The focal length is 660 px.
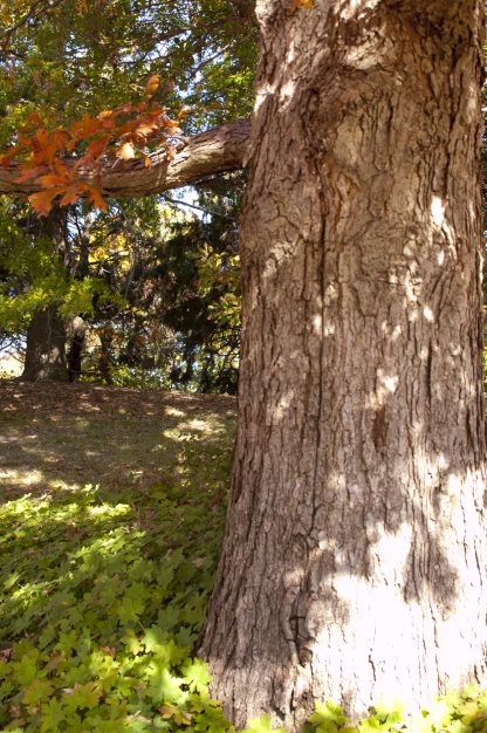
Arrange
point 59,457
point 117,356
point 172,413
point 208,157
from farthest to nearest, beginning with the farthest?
point 117,356 → point 172,413 → point 59,457 → point 208,157

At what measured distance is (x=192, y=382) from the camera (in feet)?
56.6

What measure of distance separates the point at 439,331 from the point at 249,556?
1287mm

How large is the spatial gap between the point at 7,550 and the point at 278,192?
363 centimetres

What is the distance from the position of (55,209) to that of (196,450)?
773cm

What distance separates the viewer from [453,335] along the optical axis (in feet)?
9.56

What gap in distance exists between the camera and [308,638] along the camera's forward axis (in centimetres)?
267

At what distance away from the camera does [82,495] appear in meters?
6.33

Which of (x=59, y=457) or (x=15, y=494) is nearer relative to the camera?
(x=15, y=494)

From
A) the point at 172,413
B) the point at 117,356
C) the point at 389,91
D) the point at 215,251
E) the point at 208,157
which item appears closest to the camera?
the point at 389,91

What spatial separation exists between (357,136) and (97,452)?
21.8ft

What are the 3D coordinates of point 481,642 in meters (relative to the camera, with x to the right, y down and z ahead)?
(1.00, 1.16, 2.77)

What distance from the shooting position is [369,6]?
265cm

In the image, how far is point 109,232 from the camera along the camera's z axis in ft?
51.7

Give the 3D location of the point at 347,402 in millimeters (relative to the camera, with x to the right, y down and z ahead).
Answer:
(442, 152, 2805)

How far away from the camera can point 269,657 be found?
270cm

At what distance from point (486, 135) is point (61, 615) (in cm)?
1068

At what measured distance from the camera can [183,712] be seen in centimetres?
268

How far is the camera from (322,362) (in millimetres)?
2846

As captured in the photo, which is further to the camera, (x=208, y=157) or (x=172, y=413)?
(x=172, y=413)

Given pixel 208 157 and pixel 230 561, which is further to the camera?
pixel 208 157

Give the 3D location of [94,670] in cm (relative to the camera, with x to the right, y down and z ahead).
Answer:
(-66, 135, 292)

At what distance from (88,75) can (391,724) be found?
9.01 m
